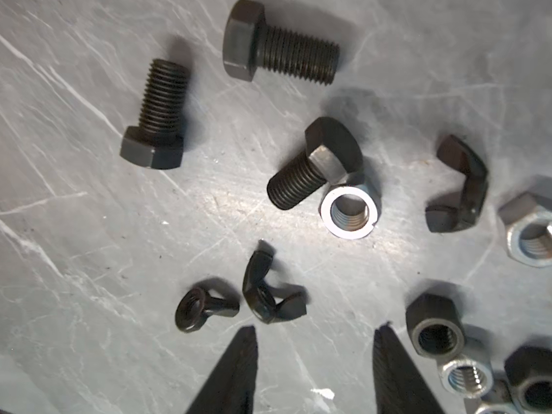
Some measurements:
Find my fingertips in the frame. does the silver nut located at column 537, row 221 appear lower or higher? higher
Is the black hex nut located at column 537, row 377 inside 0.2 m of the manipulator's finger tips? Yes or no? yes
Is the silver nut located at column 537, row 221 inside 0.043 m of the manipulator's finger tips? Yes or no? no
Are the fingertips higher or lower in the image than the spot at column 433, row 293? lower
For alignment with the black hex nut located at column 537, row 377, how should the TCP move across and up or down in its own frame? right 0.096 m, down 0.058 m
